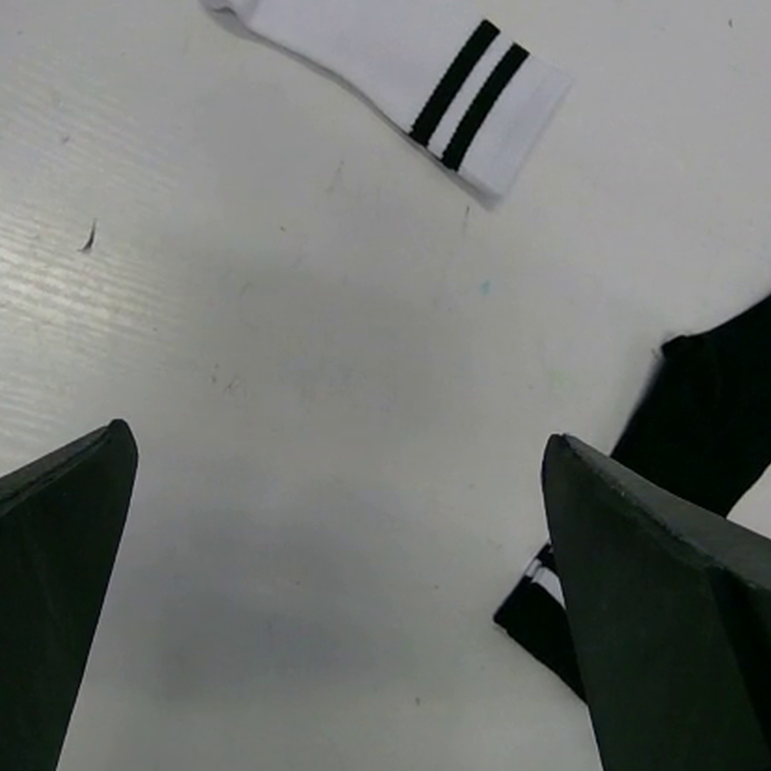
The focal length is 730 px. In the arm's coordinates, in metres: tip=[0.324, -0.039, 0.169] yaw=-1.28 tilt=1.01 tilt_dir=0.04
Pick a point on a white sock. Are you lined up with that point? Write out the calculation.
White sock: at (369, 12)
Spot straight below the gripper: (207, 432)
Gap right in the picture ≈ 0.061 m
Gap up in the picture ≈ 0.184 m
Picture right, in the arm's axes = (cos(yaw), sin(yaw)) = (cos(-1.28), sin(-1.28)) = (0.287, -0.958)
Picture up, in the arm's axes = (-sin(yaw), cos(yaw)) = (0.958, 0.287)
Move = gap right × picture right + gap up × picture up = 0.061 × (0.287, -0.958) + 0.184 × (0.958, 0.287) = (0.194, -0.006) m
Goal = tip + move = (0.324, -0.039) + (0.194, -0.006) = (0.518, -0.045) m
Distance to move = √(0.194² + (-0.006)²) = 0.194 m
Lined up (within 0.02 m)? 0.194 ≥ 0.02, so no
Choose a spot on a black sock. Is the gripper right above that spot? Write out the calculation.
Black sock: at (770, 384)
Spot straight below the gripper: (207, 432)
Gap right in the picture ≈ 0.297 m
Gap up in the picture ≈ 0.028 m
Picture right, in the arm's axes = (cos(yaw), sin(yaw)) = (cos(-1.28), sin(-1.28)) = (0.287, -0.958)
Picture up, in the arm's axes = (-sin(yaw), cos(yaw)) = (0.958, 0.287)
Move = gap right × picture right + gap up × picture up = 0.297 × (0.287, -0.958) + 0.028 × (0.958, 0.287) = (0.112, -0.276) m
Goal = tip + move = (0.324, -0.039) + (0.112, -0.276) = (0.436, -0.315) m
Distance to move = √(0.112² + (-0.276)²) = 0.298 m
Lined up (within 0.02 m)? 0.298 ≥ 0.02, so no
